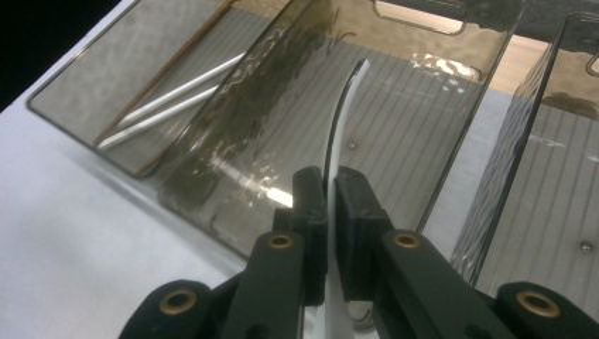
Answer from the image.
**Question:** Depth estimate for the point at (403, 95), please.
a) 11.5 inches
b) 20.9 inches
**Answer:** a)

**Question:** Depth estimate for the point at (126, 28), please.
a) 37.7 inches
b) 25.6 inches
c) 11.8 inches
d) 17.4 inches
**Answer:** c)

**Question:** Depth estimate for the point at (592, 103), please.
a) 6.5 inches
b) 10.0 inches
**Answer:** b)

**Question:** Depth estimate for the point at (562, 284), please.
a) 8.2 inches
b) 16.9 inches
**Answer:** a)

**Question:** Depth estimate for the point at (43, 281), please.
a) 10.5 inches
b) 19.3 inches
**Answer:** a)

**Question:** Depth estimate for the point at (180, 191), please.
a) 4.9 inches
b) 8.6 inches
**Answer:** b)

